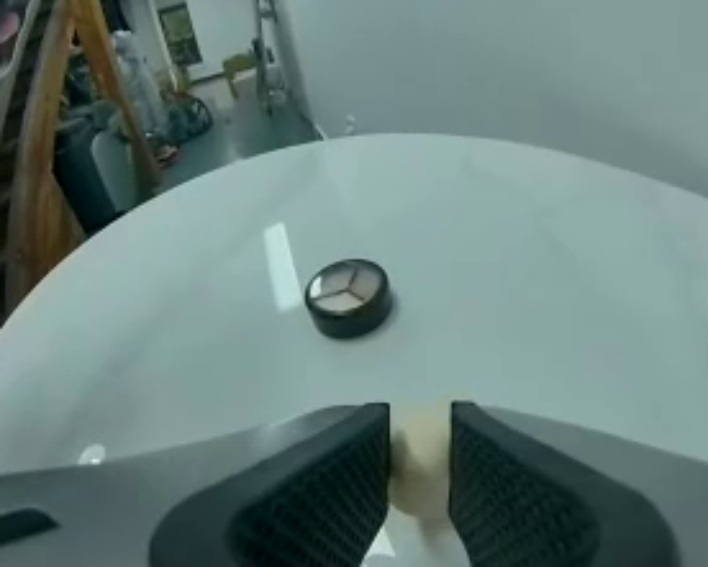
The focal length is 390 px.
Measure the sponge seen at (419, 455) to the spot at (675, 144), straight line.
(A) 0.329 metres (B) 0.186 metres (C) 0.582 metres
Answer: A
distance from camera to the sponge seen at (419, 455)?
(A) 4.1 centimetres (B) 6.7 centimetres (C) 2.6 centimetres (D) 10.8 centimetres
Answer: D
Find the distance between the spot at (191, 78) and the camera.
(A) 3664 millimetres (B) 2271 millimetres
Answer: A
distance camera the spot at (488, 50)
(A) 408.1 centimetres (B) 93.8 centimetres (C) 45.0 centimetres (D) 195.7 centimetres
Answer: C
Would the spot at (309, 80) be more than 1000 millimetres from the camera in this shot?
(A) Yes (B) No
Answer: A
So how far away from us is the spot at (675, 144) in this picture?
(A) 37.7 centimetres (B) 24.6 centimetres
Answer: B
